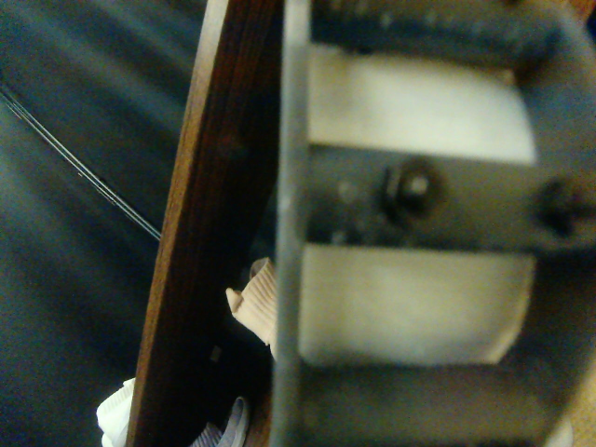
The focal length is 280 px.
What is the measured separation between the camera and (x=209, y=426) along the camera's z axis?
0.276m

